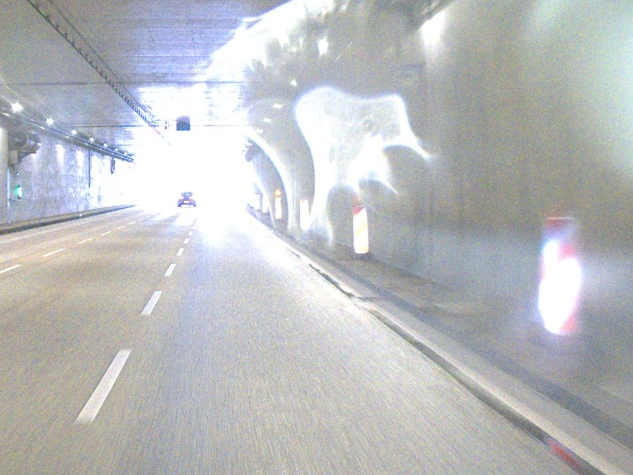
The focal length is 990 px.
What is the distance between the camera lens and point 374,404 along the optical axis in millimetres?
7541

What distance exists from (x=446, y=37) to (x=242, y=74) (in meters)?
17.0

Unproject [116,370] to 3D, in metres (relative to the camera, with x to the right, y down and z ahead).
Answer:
(-1.78, 1.13, 8.76)

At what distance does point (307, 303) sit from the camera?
14.4m

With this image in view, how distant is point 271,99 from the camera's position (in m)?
40.5

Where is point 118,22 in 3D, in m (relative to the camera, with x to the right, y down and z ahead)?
(-4.35, -4.52, 21.41)

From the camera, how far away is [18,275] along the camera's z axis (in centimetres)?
1856

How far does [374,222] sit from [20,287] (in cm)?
871

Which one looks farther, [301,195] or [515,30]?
[301,195]

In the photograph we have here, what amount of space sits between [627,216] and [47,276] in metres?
12.4

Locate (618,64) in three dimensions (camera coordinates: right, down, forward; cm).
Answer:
(268, -148, 898)

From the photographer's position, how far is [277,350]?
33.4 ft

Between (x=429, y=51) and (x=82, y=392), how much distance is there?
10.4 m

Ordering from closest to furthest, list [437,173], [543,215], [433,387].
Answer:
1. [433,387]
2. [543,215]
3. [437,173]

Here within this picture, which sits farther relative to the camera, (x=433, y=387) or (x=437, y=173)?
(x=437, y=173)

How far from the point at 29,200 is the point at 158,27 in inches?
1042

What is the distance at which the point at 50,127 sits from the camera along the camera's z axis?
5100cm

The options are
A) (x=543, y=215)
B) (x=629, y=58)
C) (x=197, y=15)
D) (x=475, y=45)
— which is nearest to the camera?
(x=629, y=58)

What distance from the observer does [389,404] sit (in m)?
7.55

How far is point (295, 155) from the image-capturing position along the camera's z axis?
4311cm

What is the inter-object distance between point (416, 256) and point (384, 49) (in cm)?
502

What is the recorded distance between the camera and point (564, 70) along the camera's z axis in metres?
10.3

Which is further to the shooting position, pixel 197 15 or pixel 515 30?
pixel 197 15
